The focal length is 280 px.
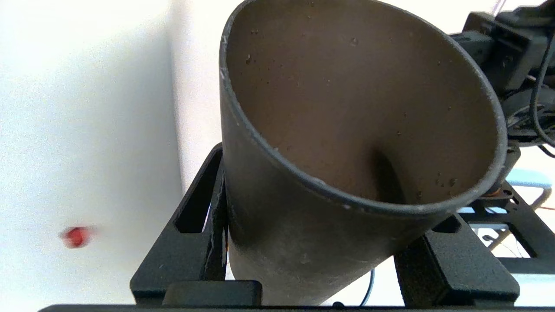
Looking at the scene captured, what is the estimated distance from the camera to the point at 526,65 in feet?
0.900

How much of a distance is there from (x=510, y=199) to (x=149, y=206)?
493mm

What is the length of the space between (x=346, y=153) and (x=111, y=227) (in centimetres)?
12.8

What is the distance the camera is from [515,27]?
278mm

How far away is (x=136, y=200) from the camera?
0.394 ft

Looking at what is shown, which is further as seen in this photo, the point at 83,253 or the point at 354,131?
the point at 354,131

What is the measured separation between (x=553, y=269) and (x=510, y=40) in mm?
268

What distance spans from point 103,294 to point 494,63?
39.0 cm

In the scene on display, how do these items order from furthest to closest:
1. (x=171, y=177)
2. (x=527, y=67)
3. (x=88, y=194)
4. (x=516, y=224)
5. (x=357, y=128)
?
(x=516, y=224), (x=527, y=67), (x=357, y=128), (x=171, y=177), (x=88, y=194)

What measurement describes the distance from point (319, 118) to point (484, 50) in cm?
24.5

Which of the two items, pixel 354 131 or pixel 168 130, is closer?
pixel 168 130

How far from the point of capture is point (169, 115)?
11.5 cm

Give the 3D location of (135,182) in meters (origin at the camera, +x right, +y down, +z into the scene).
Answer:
(-0.059, 0.010, 0.116)

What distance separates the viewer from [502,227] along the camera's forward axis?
0.386 metres

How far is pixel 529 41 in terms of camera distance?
26.0 cm

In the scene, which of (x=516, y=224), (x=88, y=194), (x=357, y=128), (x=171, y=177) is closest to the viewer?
(x=88, y=194)

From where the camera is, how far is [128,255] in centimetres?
13.3

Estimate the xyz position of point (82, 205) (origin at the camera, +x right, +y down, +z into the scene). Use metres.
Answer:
(-0.075, 0.018, 0.107)

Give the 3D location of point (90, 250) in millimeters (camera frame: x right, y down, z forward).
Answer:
(-82, 40, 122)

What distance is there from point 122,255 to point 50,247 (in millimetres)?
28

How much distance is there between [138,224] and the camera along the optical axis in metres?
0.128

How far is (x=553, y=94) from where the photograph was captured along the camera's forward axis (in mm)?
307
